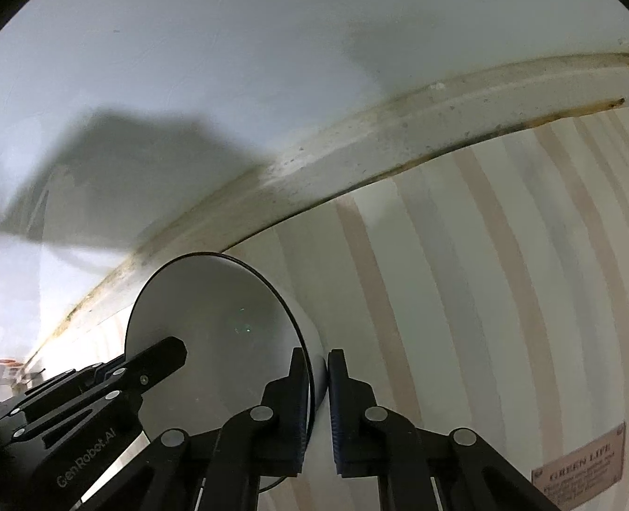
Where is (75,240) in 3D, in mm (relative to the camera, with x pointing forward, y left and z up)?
(129, 142, 13)

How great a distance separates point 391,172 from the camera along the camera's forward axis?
0.492 feet

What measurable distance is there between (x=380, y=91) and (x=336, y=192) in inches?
2.49

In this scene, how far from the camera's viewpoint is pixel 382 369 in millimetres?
134

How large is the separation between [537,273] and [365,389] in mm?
103

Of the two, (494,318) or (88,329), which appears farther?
(88,329)

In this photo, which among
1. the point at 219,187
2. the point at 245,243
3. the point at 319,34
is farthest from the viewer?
the point at 245,243

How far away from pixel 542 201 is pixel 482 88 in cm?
6.5

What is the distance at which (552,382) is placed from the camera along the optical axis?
96mm

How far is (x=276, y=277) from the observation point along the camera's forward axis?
6.59 inches

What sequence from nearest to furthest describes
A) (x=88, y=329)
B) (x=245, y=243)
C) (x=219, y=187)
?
(x=219, y=187) < (x=245, y=243) < (x=88, y=329)

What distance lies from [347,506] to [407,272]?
141 mm

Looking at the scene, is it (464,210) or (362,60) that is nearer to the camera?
(362,60)

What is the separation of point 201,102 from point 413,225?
11.3 cm

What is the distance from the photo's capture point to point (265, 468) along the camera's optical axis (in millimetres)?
59

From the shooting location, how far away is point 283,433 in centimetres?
6.9

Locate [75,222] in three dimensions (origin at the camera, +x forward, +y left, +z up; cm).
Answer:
(11.7, 12.9, 2.2)

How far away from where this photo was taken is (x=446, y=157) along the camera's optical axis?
141 millimetres

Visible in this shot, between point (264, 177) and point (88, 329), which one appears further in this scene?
point (88, 329)

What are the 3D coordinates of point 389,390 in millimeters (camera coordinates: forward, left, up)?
(130, -38, -67)

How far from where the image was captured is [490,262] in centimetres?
12.3

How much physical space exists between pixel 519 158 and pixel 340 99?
10.2 centimetres

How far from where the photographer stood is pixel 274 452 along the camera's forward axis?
6.2 centimetres
